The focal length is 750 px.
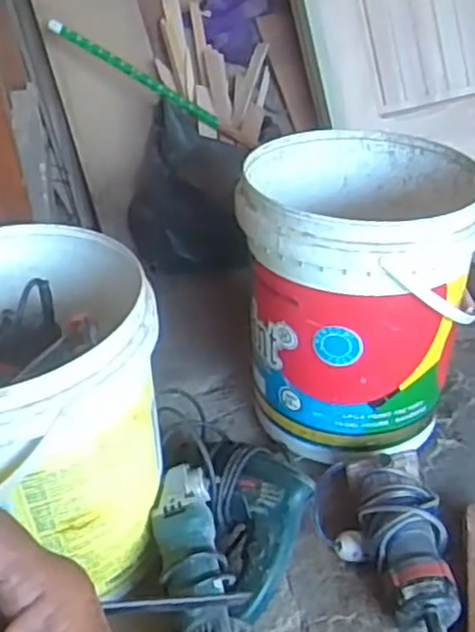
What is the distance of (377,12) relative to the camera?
1442mm

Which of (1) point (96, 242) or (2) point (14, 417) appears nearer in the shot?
(2) point (14, 417)

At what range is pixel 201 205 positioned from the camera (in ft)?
4.44

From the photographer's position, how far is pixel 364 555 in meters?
0.88

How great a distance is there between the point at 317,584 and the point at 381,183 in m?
0.55

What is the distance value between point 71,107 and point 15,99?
12.1cm

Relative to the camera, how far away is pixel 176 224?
4.402 feet

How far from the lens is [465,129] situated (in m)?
1.53

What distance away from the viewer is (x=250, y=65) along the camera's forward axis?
1.49 meters

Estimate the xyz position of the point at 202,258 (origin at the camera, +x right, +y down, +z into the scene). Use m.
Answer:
(-0.063, -0.105, 1.357)

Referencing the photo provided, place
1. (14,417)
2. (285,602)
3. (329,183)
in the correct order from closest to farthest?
(14,417)
(285,602)
(329,183)

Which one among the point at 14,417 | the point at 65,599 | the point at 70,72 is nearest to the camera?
the point at 65,599

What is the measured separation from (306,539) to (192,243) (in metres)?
0.62

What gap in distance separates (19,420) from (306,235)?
351 millimetres

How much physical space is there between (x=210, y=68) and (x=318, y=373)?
0.81 m

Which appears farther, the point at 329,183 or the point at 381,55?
the point at 381,55

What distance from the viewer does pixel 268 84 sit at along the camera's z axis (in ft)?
5.13

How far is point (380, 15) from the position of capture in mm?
1445

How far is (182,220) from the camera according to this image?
4.400ft

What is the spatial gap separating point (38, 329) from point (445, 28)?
1.09 meters

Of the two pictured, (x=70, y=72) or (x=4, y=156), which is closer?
(x=4, y=156)

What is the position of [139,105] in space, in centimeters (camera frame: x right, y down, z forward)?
(-19.2, -41.5, 146.3)

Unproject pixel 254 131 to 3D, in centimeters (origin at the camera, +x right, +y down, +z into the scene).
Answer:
(3.3, -35.8, 143.8)
